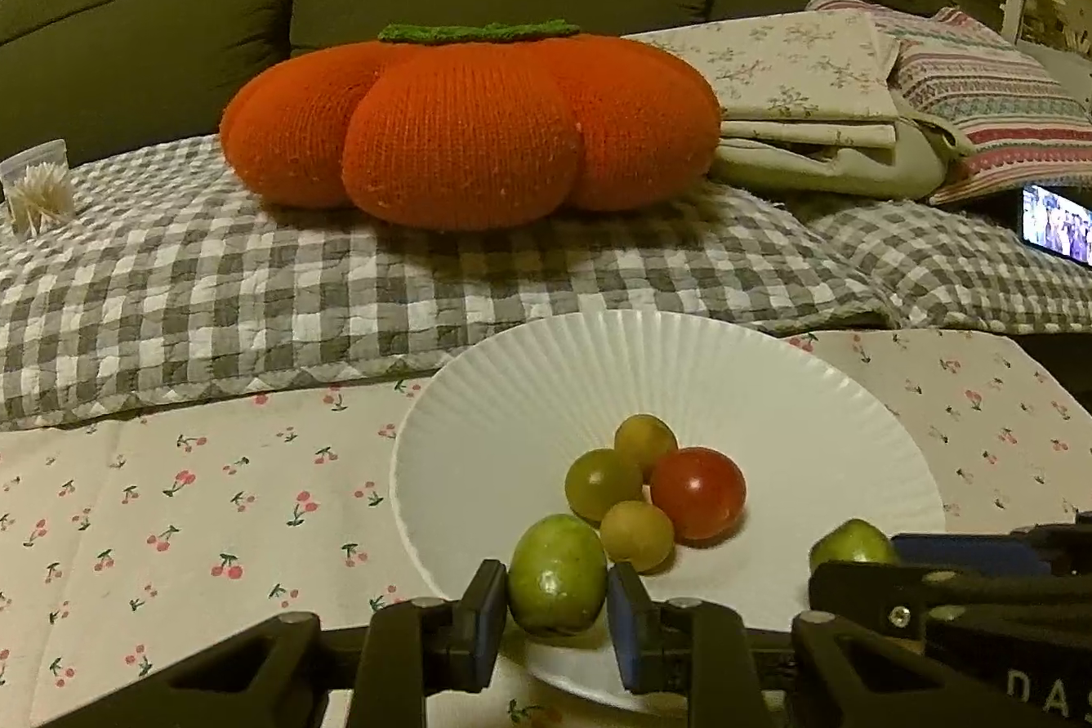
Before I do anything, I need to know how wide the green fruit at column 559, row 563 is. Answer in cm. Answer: 2.4 centimetres
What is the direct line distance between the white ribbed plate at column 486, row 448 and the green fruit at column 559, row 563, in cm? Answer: 9.9 centimetres
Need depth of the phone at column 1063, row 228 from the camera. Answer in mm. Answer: 472 millimetres
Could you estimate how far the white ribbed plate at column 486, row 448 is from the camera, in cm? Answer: 23.9 centimetres
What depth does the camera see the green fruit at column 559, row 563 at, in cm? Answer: 14.8 centimetres
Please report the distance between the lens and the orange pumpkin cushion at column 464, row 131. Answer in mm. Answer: 278 millimetres
